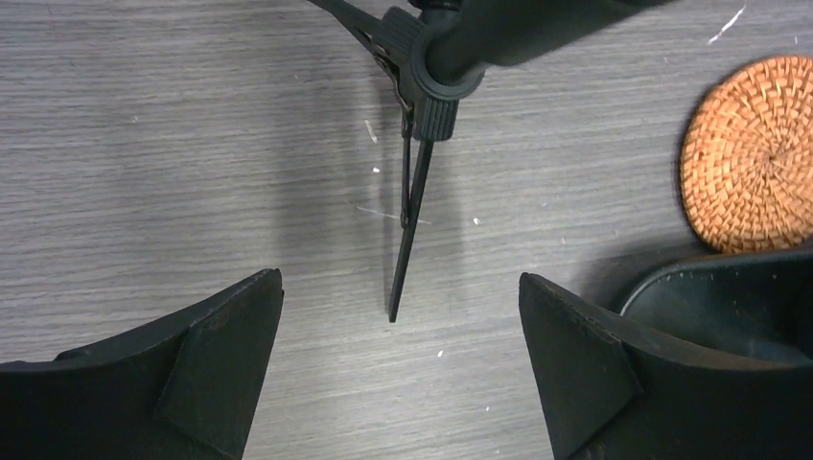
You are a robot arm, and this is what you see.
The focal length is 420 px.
- forward TCP travel left to the round woven coaster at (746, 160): 87 millimetres.
- sideways move to the round woven coaster: 183 millimetres right.
